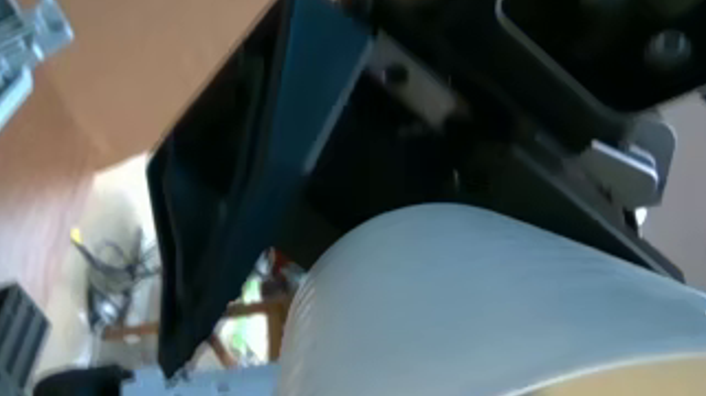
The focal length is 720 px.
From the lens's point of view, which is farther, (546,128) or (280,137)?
(546,128)

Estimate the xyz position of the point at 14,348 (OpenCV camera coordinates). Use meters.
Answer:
(-0.303, 0.135, 0.599)

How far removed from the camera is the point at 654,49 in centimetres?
15.4

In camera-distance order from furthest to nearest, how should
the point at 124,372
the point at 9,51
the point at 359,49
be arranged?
1. the point at 9,51
2. the point at 124,372
3. the point at 359,49

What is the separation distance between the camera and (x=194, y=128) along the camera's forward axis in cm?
16.4

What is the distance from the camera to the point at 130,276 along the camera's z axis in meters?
2.610

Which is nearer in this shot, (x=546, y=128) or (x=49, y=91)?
(x=546, y=128)

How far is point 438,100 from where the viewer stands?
0.178 metres

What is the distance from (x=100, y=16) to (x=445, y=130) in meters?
0.781

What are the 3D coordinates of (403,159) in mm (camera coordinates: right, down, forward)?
(12, -10, 187)

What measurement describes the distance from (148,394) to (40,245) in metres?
0.358

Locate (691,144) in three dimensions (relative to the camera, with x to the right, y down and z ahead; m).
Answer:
(1.749, -0.278, 4.028)

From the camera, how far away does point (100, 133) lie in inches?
36.88

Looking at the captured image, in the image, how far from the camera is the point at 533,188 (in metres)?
0.173

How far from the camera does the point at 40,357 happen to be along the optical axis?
65.4 cm

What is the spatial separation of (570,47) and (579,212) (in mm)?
38

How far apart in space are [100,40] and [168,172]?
31.08 inches

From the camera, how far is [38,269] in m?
0.714

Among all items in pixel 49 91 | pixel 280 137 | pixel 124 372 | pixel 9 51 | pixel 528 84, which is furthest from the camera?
pixel 49 91

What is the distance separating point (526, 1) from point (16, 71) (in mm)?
702

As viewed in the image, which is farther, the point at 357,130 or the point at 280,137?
the point at 357,130

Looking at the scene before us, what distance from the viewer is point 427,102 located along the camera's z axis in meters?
0.180

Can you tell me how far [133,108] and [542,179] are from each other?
2.737 ft
